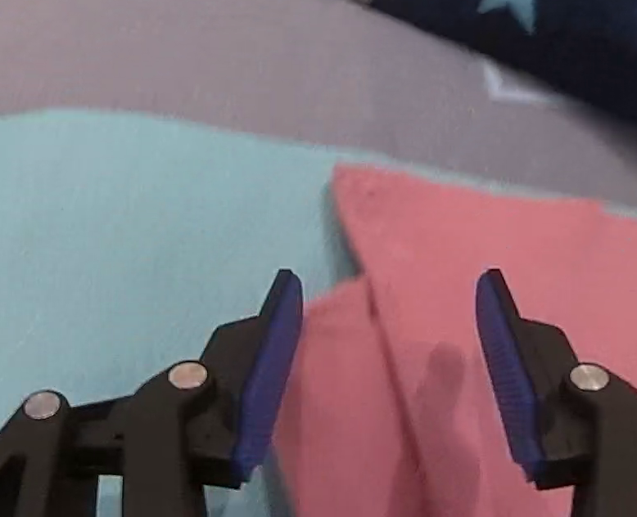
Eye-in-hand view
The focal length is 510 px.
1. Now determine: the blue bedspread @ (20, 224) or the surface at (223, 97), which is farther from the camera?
the surface at (223, 97)
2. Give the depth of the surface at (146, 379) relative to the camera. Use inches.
5.1 inches
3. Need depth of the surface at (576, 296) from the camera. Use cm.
18.4 centimeters
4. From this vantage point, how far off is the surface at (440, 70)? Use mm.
241 millimeters
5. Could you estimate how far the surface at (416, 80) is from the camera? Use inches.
9.0 inches
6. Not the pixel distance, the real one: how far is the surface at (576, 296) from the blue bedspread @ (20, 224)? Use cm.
20.4 centimeters
